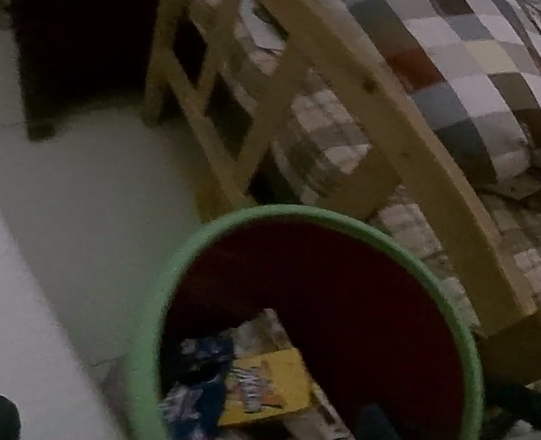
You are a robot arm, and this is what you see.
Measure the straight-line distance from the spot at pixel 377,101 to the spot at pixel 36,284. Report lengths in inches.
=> Between the spot at pixel 377,101 and the spot at pixel 36,284, the distance is 12.2 in.
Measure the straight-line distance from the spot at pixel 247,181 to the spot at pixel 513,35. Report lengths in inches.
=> Between the spot at pixel 247,181 and the spot at pixel 513,35, the distance is 17.3 in.
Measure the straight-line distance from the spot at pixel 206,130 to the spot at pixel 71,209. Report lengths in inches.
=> Between the spot at pixel 206,130 and the spot at pixel 71,209, the distance is 12.4 in.
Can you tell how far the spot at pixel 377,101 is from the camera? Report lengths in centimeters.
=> From the viewpoint of this photo, the spot at pixel 377,101 is 35.9 cm away.
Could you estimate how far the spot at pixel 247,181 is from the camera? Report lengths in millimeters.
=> The spot at pixel 247,181 has a depth from the camera of 603 mm.
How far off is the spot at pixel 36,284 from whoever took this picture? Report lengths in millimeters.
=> The spot at pixel 36,284 lies at roughly 237 mm from the camera.
